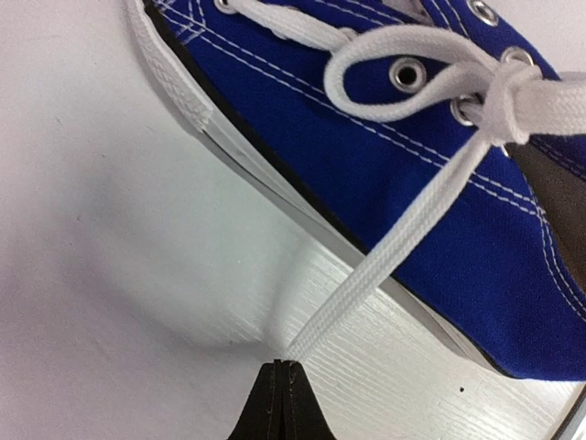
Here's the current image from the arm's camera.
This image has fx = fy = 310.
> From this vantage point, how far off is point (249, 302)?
Point (249, 302) sits about 0.10 m away.
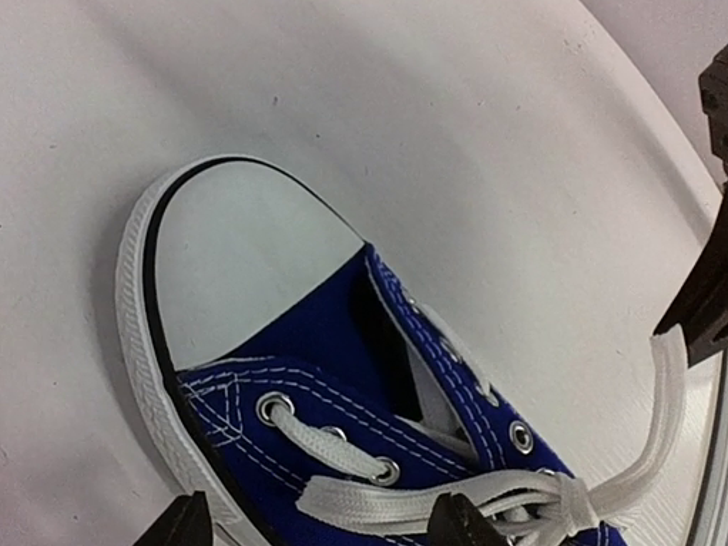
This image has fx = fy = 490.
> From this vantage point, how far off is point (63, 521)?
Point (63, 521) sits about 0.11 m away.
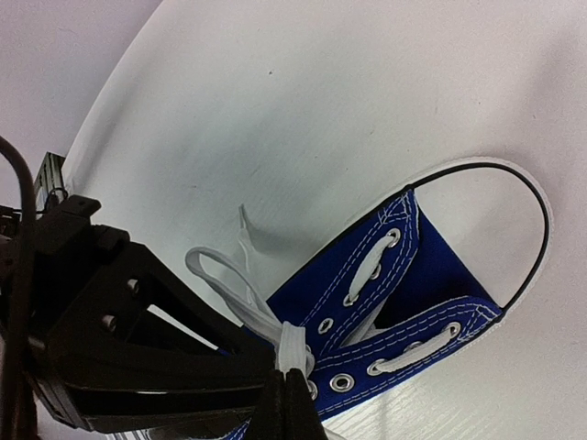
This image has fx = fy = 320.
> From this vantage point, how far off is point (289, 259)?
Point (289, 259) sits about 0.21 m away.
